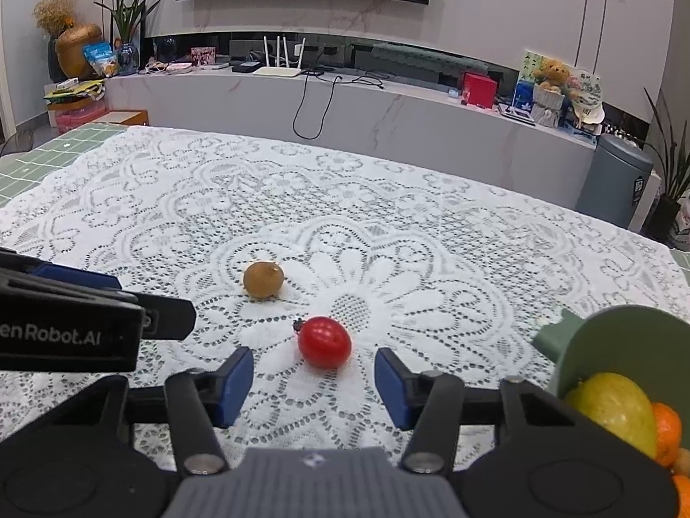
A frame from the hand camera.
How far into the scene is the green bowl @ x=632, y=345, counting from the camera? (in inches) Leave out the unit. 6.2
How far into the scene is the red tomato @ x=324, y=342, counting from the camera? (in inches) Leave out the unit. 8.2
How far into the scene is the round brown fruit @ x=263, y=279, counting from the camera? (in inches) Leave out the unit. 10.1
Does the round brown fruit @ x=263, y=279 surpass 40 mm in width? no
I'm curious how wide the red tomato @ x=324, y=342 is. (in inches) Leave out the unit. 1.2
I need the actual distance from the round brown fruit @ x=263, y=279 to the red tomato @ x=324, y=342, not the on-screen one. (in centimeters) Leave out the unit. 7.1
